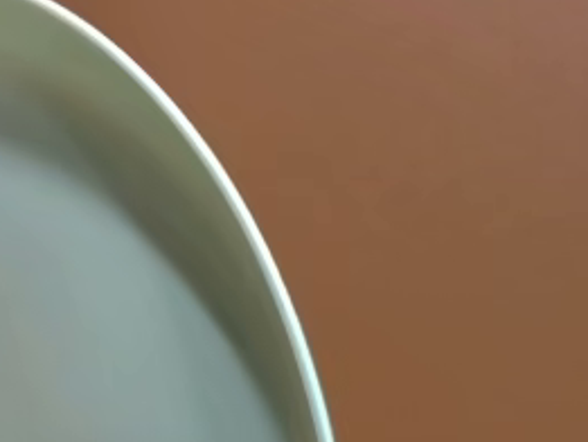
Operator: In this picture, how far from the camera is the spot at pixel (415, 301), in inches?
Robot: It's 17.2 in away.
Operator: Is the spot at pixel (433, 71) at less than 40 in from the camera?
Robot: Yes.
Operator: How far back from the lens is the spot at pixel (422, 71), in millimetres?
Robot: 441 mm from the camera.
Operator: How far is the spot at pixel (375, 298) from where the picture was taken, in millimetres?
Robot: Close to 449 mm.
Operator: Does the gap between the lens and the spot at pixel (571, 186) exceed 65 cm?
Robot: No.
